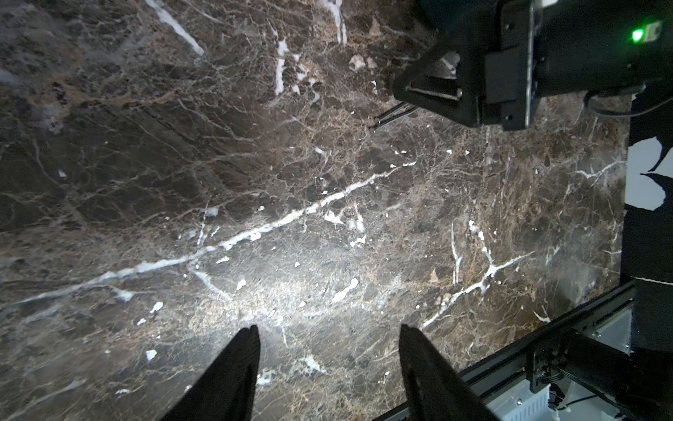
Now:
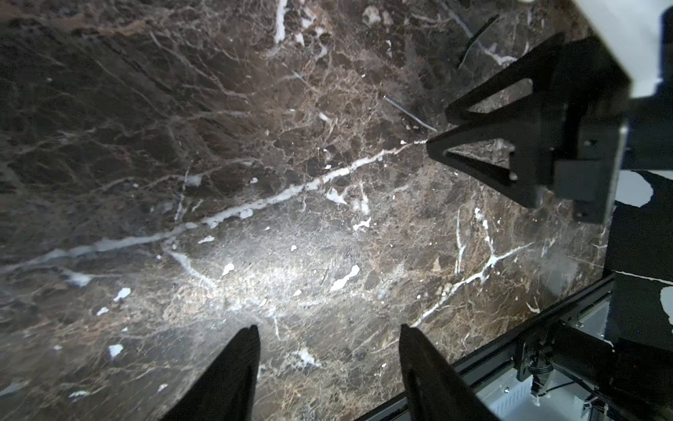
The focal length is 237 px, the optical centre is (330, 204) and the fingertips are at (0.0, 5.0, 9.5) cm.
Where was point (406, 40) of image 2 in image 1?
[390, 78]
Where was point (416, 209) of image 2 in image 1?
[410, 225]
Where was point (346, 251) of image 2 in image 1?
[344, 265]
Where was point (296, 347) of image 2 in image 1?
[303, 354]
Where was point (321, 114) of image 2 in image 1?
[316, 148]
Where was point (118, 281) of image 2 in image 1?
[153, 297]
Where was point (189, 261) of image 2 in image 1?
[209, 279]
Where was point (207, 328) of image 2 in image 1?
[224, 336]
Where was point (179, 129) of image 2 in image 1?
[201, 171]
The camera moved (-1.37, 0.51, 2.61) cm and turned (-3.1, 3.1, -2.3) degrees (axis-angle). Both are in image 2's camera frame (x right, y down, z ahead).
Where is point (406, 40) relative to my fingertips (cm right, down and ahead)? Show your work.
Same point in image 1: (390, 78)
Lens distortion: small
Without the rotation = (390, 78) rotated by (3.1, -3.1, 2.3) degrees = (383, 65)
Disparity in y = 65 - 40 = 25 px
Pixels from centre = 65 - 204 = -139 px
Depth = (focal length × move down - pixels from centre × move ahead) / disparity = (237 × 0.51 - (-139) × 2.61) / 25 = (120.87 - (-362.79)) / 25 = 483.66 / 25 = 19.3 cm
Right of the camera ≈ 6.3 cm
Down from the camera ≈ -12.5 cm
From the fingertips = (right, down, depth) - fingertips = (6.3, -12.5, 19.3) - (0.0, 5.0, 9.5) = (6.3, -17.5, 9.8) cm
Is that point where the fingertips would close? no
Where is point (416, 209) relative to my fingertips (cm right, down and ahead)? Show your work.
Same point in image 1: (410, 225)
Lens distortion: small
Without the rotation = (410, 225) rotated by (3.1, -3.1, 2.3) degrees = (395, 215)
Disparity in x = 395 - 416 = -21 px
Pixels from centre = 395 - 330 = 65 px
Depth = (focal length × move right - pixels from centre × move ahead) / disparity = (237 × (-1.37) - 65 × 2.61) / (-21) = (-324.69 - 169.65) / (-21) = -494.34 / (-21) = 23.5 cm
Right of the camera = (x - centre x) × depth / focal length = (416 - 330) × 23.5 / 237 = 8.5 cm
Down from the camera = (y - centre y) × depth / focal length = (209 - 204) × 23.5 / 237 = 0.5 cm
From the fingertips = (right, down, depth) - fingertips = (8.5, 0.5, 23.5) - (0.0, 5.0, 9.5) = (8.5, -4.5, 14.0) cm
Is that point where the fingertips would close? no
